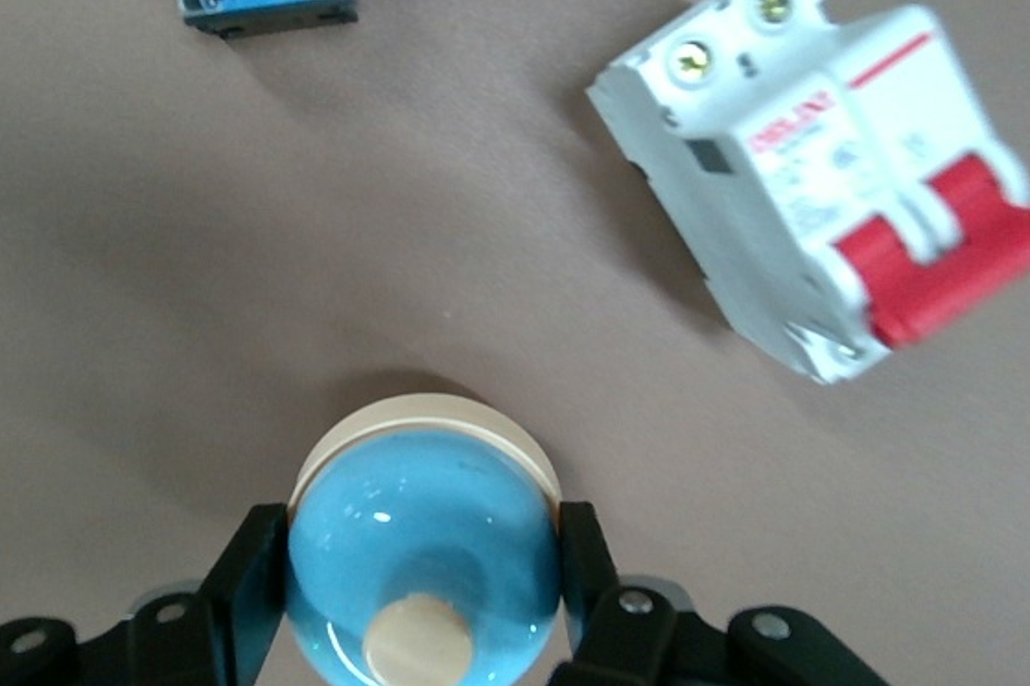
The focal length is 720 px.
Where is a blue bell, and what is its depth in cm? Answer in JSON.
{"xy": [421, 561], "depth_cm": 12.9}
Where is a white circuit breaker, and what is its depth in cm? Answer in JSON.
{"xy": [826, 236], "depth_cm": 11.2}
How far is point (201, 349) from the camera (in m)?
0.173
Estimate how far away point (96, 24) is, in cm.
15.9
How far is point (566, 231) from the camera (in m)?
0.175
